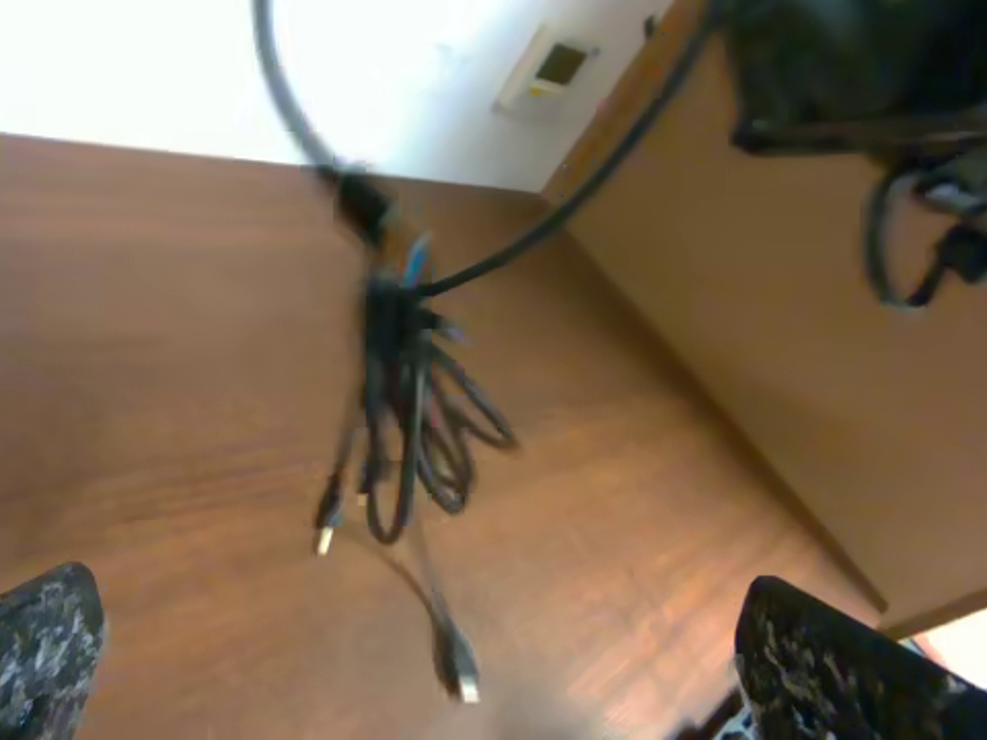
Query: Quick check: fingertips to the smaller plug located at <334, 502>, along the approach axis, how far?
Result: 34.9 cm
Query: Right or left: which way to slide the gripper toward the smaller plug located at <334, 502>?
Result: left
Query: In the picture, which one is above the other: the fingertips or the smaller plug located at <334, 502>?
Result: the smaller plug located at <334, 502>
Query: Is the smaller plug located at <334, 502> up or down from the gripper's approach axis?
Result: down
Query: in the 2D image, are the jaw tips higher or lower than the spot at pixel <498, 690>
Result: higher
